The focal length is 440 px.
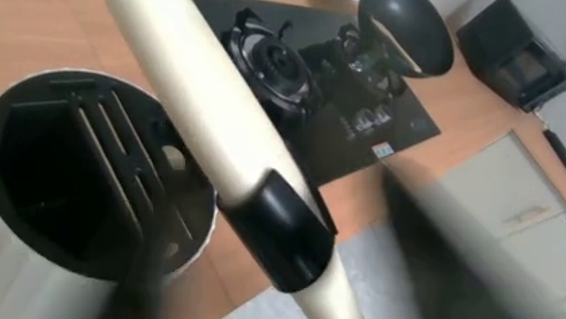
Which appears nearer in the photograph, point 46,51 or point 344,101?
point 46,51

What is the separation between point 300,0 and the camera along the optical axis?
986 millimetres

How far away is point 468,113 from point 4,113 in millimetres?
1373

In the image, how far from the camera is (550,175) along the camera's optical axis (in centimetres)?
156.4

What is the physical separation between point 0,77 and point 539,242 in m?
1.722

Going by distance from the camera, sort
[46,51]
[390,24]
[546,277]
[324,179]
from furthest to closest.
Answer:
[546,277] → [390,24] → [324,179] → [46,51]

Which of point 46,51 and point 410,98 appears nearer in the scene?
point 46,51

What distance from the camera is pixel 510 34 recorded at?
1.616m

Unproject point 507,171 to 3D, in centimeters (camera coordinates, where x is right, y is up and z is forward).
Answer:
(79.8, -4.5, 161.0)

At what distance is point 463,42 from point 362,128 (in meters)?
1.048

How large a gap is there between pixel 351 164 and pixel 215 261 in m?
0.379

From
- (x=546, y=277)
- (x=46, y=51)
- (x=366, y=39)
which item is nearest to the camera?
(x=46, y=51)

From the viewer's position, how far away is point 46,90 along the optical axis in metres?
0.240

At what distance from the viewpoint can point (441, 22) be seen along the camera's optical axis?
1115 millimetres

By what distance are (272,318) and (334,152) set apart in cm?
90.9

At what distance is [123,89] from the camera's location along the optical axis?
0.279m

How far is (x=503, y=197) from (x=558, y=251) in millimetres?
258

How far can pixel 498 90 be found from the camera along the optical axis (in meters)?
1.730

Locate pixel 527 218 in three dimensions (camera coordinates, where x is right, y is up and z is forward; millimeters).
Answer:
(872, -214, 1604)

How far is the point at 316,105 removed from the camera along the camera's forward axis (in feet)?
2.640

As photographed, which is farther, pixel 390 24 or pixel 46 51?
pixel 390 24

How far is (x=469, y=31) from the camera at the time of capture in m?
1.716

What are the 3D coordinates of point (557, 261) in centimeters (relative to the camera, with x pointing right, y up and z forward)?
(97.0, -36.4, 158.3)
